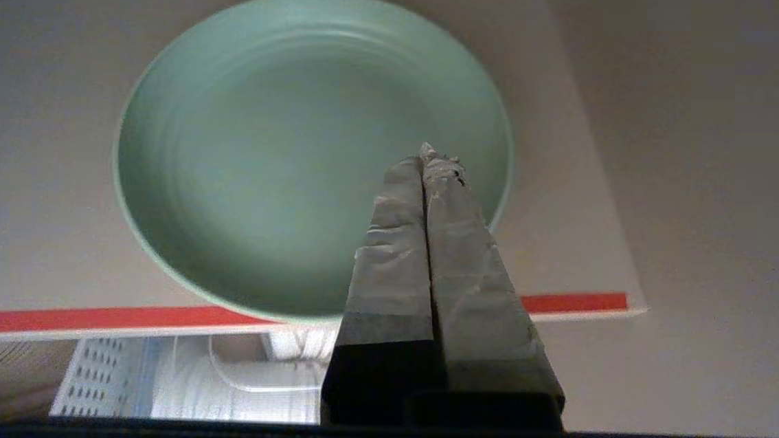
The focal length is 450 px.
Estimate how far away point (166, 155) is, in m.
0.239
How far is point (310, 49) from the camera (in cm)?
28.9
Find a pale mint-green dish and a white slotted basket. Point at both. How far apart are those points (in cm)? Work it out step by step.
Pale mint-green dish: at (299, 91), depth ≈ 27.7 cm
White slotted basket: at (97, 394), depth ≈ 43.4 cm
Offset in the image plane ≈ 34.8 cm
Depth offset = 43.4 - 27.7 = 15.7 cm
Total distance = √(offset in the image plane² + depth offset²) = √(34.8² + 15.7²) = 38.2 cm
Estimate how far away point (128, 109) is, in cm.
22.9
